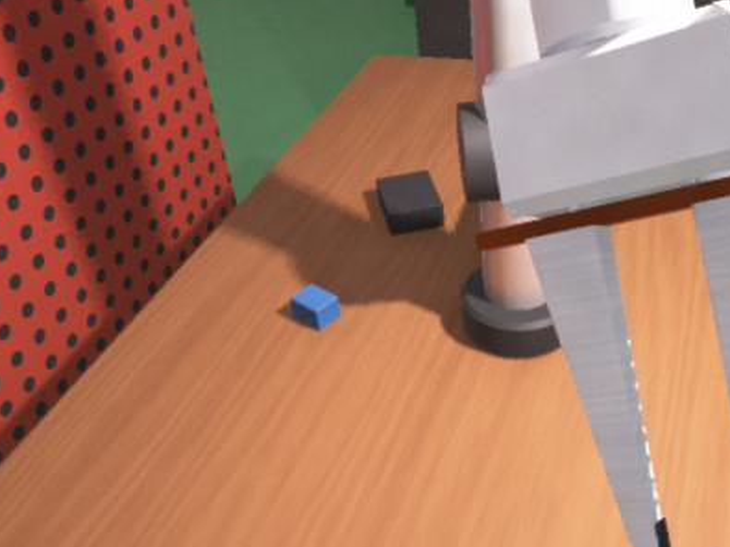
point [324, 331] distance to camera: 73.9 cm
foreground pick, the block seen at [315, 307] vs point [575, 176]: point [575, 176]
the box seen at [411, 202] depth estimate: 83.9 cm
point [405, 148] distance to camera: 98.0 cm
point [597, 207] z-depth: 26.6 cm
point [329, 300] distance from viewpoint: 73.6 cm
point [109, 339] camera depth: 122.7 cm
